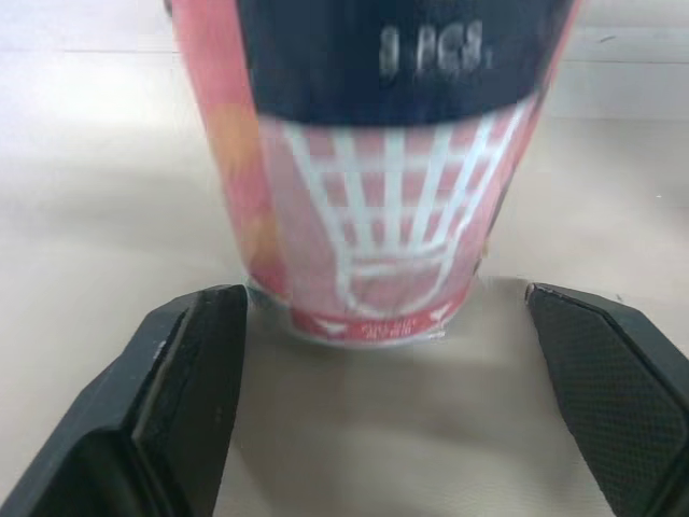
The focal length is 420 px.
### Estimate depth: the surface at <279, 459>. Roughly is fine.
~8 cm

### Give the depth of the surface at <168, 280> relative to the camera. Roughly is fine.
~10 cm

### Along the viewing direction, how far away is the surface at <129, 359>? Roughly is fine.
~6 cm

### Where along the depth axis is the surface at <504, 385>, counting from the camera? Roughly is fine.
~9 cm

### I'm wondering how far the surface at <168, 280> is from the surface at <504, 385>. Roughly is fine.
~8 cm

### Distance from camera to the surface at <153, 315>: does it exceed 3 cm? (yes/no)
Yes

